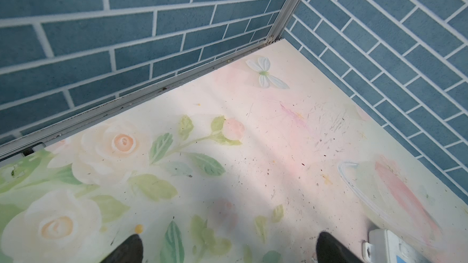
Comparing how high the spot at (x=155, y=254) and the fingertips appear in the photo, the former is lower.
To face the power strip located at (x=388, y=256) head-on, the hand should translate 236 mm right and 172 mm down.
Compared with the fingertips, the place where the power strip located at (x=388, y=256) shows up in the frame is lower.
